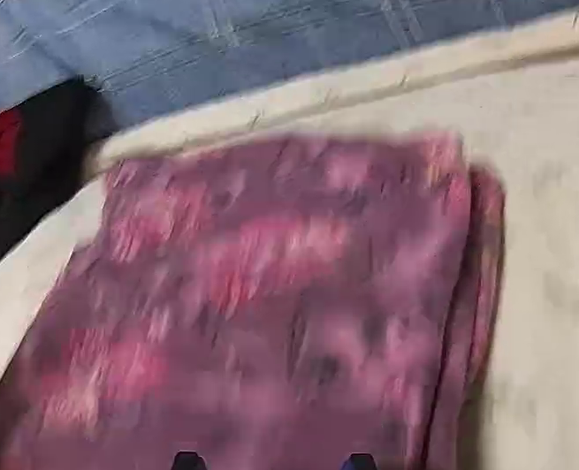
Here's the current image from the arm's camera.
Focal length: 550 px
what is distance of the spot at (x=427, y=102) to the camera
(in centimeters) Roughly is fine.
33 cm.
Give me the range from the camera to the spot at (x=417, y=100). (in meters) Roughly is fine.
0.33 m.
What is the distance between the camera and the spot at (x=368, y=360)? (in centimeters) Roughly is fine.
17 cm.
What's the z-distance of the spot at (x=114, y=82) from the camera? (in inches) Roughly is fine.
20 in.
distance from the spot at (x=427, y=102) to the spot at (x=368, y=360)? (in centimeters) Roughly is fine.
21 cm.
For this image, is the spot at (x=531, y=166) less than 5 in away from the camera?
No.
